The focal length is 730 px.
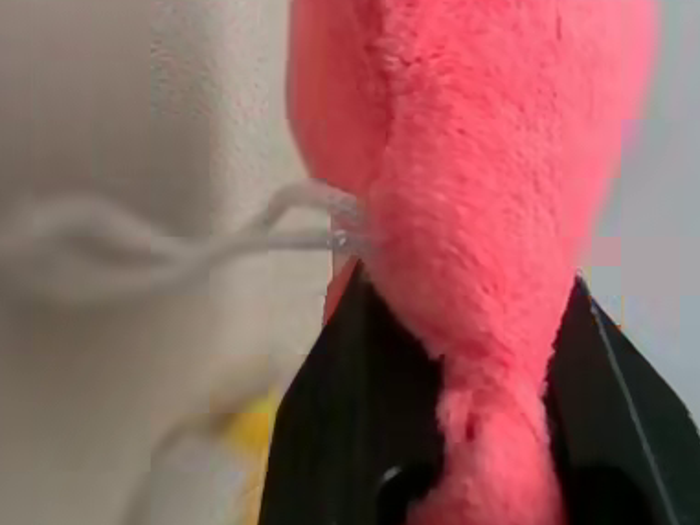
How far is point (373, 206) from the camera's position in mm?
64

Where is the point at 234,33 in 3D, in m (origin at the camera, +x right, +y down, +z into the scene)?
(-0.028, -0.056, 0.173)

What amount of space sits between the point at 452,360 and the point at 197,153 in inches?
4.56

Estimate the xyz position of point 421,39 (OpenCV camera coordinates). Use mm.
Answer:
(6, -19, 59)

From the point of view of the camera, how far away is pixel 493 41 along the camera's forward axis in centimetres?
6.0

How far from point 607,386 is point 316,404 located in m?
0.03

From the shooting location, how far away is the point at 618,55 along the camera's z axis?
2.64 inches

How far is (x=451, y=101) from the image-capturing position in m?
0.06

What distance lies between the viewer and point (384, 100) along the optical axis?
6.2 centimetres

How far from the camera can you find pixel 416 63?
59 mm

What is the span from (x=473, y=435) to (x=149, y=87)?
11.3cm

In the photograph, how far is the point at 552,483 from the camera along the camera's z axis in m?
0.06

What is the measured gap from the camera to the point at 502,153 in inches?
2.38

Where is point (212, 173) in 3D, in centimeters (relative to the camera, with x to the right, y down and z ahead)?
(-3.2, -2.1, 17.2)

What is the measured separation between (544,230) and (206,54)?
12.2 cm

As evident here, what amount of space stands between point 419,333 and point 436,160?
16 mm

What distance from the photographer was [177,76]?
156 millimetres
